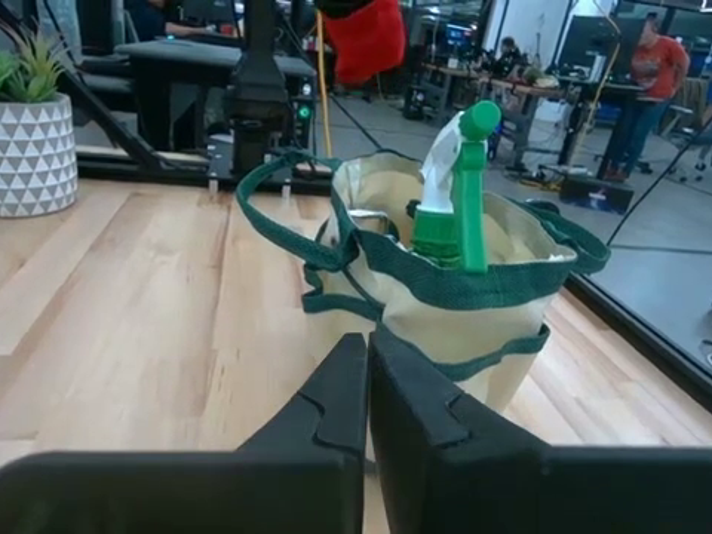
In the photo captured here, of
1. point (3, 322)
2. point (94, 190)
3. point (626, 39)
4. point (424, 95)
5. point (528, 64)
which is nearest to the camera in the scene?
point (3, 322)

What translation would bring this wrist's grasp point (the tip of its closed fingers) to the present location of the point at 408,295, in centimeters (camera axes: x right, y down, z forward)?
(2.0, -0.6, 11.1)

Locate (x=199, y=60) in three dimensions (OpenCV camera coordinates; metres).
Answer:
(-0.354, -0.468, 1.063)

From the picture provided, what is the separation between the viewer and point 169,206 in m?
0.619

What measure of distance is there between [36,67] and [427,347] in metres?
0.558

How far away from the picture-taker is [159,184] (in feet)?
2.271

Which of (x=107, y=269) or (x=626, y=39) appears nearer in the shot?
(x=107, y=269)

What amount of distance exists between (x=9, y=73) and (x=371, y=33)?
415mm

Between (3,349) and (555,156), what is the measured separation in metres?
5.582

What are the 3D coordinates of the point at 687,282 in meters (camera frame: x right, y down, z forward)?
(1.984, 0.094, 3.000)

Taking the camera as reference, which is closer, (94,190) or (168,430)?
(168,430)

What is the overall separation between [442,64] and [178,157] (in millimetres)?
5684

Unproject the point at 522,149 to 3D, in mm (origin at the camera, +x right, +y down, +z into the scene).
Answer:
(1718, -1220, 5094)

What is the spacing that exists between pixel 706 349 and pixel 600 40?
9.883 feet

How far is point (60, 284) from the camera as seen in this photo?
0.414 m

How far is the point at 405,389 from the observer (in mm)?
76

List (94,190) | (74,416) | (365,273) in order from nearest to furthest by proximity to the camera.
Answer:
(365,273) < (74,416) < (94,190)

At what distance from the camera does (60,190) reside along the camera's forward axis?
54.3cm

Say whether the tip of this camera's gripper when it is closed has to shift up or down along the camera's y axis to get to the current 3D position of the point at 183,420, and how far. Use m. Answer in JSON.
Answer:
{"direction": "down", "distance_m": 0.078}

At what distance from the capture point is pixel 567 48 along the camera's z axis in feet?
14.359

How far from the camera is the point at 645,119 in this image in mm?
4377

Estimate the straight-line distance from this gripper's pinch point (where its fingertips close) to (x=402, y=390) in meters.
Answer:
0.033

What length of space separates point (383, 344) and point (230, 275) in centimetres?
40.3

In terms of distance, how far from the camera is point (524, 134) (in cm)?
511.5

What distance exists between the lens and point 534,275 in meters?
0.218

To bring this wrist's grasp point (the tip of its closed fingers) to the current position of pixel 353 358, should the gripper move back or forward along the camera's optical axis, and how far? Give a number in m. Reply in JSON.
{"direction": "back", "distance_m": 0.022}
